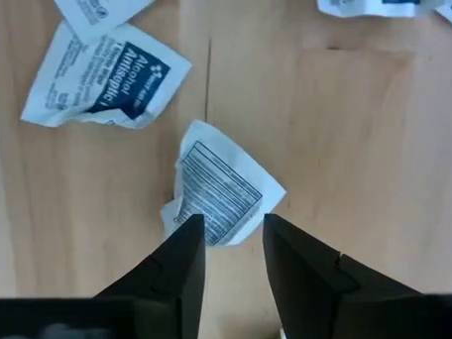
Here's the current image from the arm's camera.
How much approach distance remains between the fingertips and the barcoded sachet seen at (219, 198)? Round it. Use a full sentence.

Depth-wise, along the approach, the barcoded sachet seen at (219, 198) lies in front of the fingers by 2 cm.

